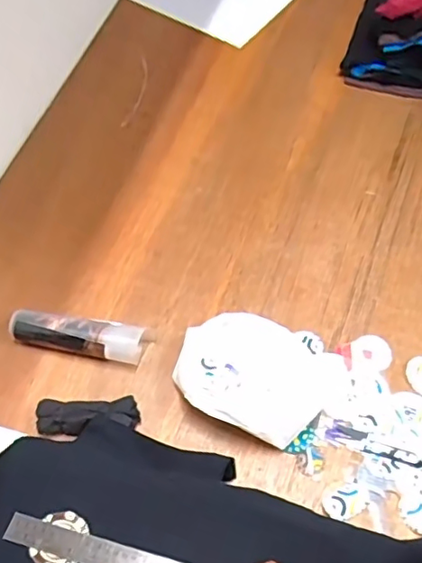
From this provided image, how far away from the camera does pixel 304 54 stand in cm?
113.2

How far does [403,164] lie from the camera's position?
1004 mm

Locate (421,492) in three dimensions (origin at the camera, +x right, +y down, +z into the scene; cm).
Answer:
(26.8, 26.7, 65.7)

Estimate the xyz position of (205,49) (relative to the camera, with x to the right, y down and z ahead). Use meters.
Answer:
(-0.007, -0.441, 1.183)

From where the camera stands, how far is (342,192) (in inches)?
38.41

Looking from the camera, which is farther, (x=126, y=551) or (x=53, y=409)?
(x=53, y=409)

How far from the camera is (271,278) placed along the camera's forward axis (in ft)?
2.825

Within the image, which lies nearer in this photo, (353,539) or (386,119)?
(353,539)

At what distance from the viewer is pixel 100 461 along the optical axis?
0.602 meters

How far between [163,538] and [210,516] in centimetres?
5.1

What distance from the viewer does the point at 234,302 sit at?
2.755ft

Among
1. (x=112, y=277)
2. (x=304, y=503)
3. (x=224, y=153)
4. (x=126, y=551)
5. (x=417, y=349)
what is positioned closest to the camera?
(x=126, y=551)

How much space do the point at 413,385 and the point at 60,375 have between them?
0.490 m

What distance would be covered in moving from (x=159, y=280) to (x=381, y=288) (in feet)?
1.115

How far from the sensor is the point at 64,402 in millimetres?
745

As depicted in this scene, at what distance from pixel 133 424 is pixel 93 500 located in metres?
0.150

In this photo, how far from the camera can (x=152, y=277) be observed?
87.1 cm

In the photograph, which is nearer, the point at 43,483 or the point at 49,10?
the point at 43,483

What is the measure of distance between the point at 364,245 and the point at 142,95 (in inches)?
20.01

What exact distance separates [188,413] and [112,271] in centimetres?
26.4

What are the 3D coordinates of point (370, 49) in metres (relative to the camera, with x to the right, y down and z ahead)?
(0.290, -0.410, 1.068)

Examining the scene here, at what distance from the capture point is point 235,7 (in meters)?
1.561

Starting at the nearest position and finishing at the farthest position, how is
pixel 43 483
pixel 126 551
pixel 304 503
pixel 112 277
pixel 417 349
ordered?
pixel 126 551
pixel 43 483
pixel 304 503
pixel 417 349
pixel 112 277
